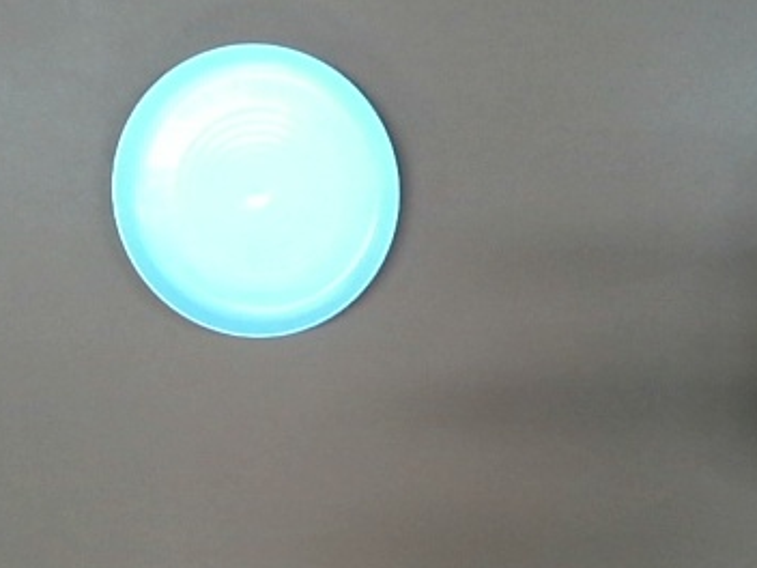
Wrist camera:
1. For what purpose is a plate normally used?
Serving or holding food
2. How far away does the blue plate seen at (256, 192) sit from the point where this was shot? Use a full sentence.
Measured from the camera, the blue plate seen at (256, 192) is 550 mm away.
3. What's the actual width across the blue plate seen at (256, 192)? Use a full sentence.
The estimated width of the blue plate seen at (256, 192) is 189 mm.
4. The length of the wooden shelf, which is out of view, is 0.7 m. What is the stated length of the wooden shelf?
0.7 m
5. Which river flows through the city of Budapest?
The Danube flows through Budapest.
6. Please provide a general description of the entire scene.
A round, light blue object resembling a plate or disc lies on a plain grey-brown surface, towards the upper left of the view. Its centre appears very bright, and soft shadows fall across the right side of the surface. The rest of the surface is empty.
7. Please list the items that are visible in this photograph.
A light blue round plate or disc; a grey-brown surface
